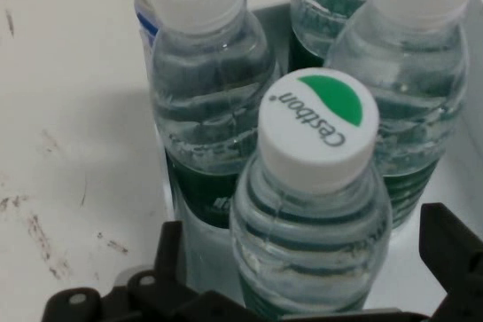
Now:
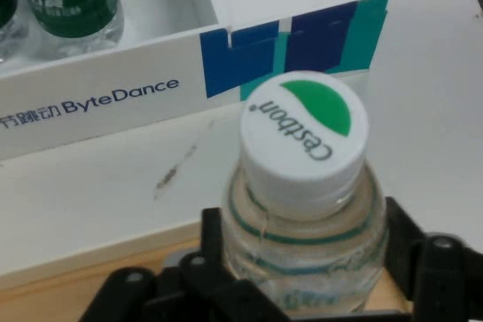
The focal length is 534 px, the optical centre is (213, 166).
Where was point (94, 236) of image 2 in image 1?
out of view
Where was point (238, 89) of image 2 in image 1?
out of view
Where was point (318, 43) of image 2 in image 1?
out of view
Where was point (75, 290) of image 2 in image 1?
out of view
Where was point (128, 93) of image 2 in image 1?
out of view
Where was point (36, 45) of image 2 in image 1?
hidden
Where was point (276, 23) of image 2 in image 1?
out of view
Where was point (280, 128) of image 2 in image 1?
moved
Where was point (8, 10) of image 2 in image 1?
hidden
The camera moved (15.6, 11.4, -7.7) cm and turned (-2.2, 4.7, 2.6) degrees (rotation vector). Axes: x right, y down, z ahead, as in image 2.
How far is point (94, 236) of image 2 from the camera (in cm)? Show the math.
Same point in image 1: out of view, so can't triangulate
Depth by eye ≈ 34.0 cm
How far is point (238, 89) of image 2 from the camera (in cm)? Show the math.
Same point in image 1: out of view, so can't triangulate
Depth by eye ≈ 37.7 cm
